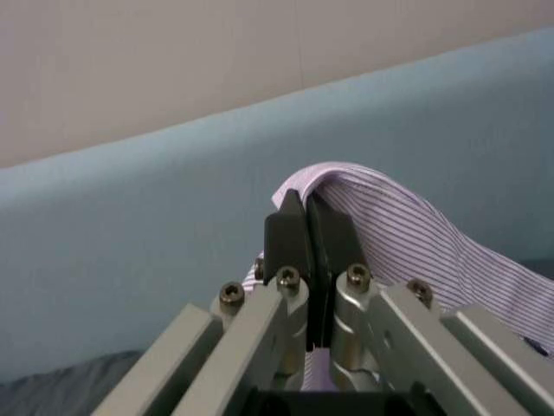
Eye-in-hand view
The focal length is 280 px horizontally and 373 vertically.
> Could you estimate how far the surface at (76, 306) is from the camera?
Relative to the camera, the surface at (76, 306) sits at a depth of 67.9 centimetres.
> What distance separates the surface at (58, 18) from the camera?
The surface at (58, 18) is at a depth of 58.8 centimetres.
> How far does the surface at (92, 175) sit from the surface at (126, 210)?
From the surface at (126, 210) to the surface at (92, 175) it is 10.0 centimetres.
